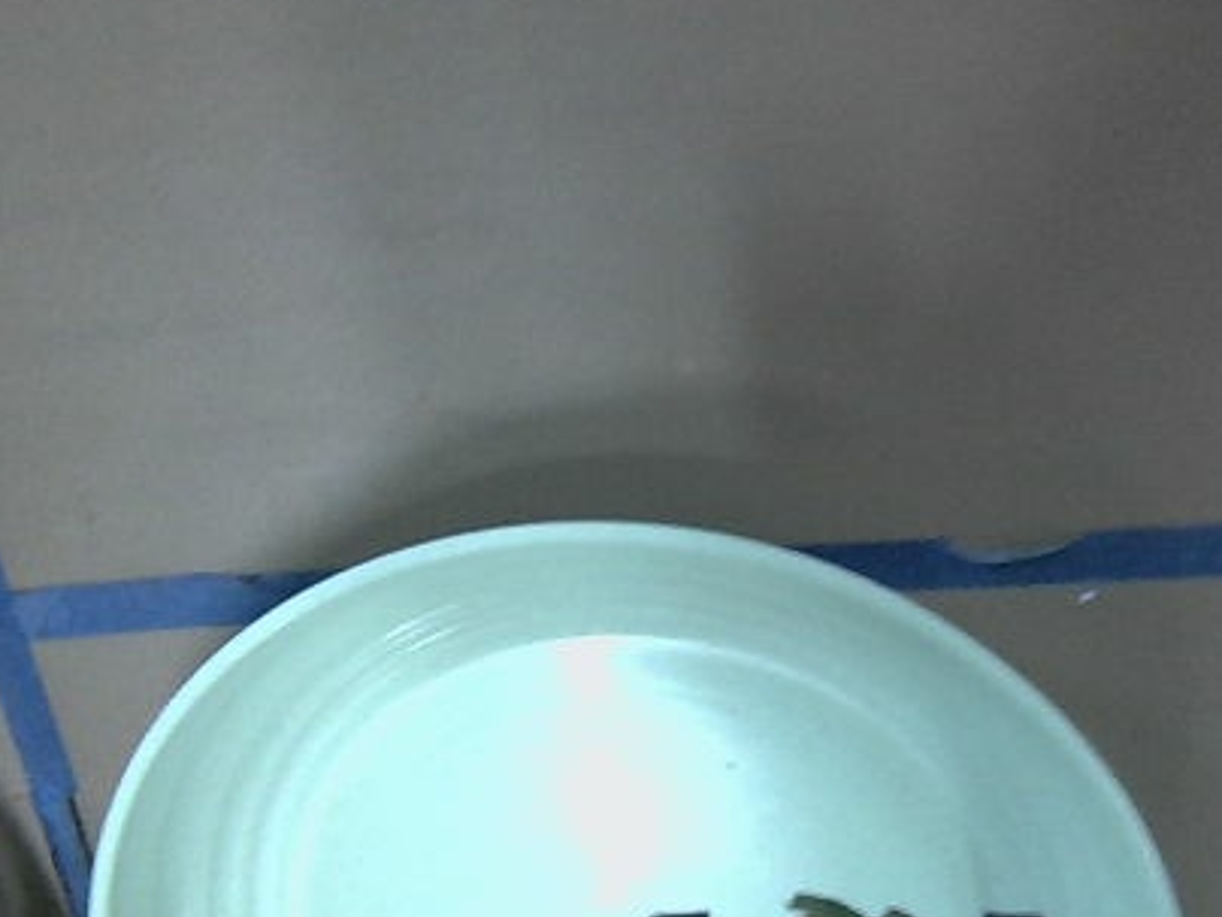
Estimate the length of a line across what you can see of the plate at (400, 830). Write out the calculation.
Physical size ≈ 17.2 cm
Edges: (91, 904), (1093, 753)
Size in pixels = √((1093 − 91)² + (904 − 753)²) = 1013 px
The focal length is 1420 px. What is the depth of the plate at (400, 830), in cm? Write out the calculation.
Distance = focal length × physical size / size in pixels = 1420 × 17.2 / 1013 = 24.1 cm
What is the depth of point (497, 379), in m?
0.231
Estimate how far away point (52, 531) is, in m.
0.247
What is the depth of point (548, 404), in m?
0.232
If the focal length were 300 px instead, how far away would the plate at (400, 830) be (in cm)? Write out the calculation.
Distance = focal length × physical size / size in pixels = 300 × 17.2 / 1013 = 5.1 cm
